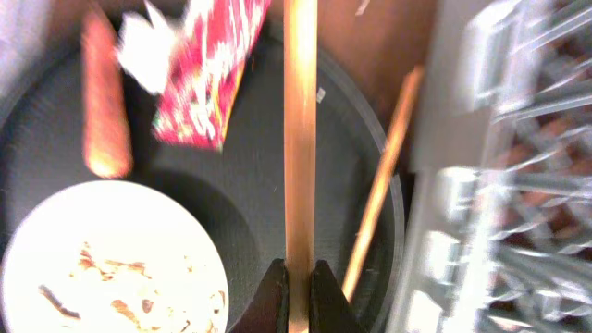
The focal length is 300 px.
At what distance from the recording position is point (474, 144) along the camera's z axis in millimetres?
164

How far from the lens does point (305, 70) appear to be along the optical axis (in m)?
0.079

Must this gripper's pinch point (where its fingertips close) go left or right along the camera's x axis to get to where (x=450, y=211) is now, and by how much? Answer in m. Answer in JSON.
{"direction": "right", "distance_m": 0.096}

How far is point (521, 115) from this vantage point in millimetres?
221

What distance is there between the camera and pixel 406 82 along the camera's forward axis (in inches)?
9.85

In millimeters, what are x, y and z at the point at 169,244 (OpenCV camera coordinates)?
(-103, 66, 249)

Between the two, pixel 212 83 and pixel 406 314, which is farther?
pixel 212 83

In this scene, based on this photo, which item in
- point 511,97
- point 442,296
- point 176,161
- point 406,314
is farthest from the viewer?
point 176,161

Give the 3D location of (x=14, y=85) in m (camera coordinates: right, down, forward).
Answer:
(-0.231, -0.066, 0.246)

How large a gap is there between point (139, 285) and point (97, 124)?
133 millimetres

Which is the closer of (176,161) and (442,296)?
(442,296)

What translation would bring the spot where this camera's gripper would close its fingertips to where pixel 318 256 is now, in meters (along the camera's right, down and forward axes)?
(0.022, 0.043, 0.160)

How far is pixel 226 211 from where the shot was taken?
0.257 m

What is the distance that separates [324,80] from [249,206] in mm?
124

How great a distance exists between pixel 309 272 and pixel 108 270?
23.0 centimetres

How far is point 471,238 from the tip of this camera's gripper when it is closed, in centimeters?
10.8

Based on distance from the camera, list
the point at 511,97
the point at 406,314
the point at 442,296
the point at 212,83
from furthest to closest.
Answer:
the point at 212,83 → the point at 406,314 → the point at 442,296 → the point at 511,97

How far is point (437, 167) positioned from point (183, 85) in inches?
7.52

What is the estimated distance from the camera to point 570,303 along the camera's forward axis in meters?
0.227

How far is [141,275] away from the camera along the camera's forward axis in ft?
0.795

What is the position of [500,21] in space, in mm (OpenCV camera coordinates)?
(121, -84, 173)

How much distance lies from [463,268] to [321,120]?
14.8cm

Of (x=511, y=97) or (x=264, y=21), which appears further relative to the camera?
(x=264, y=21)

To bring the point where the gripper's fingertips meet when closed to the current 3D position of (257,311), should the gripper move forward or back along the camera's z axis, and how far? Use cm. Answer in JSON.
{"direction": "back", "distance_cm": 3.2}

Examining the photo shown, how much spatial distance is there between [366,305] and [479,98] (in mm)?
180

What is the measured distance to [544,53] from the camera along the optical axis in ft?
0.752

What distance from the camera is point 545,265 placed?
0.749 ft
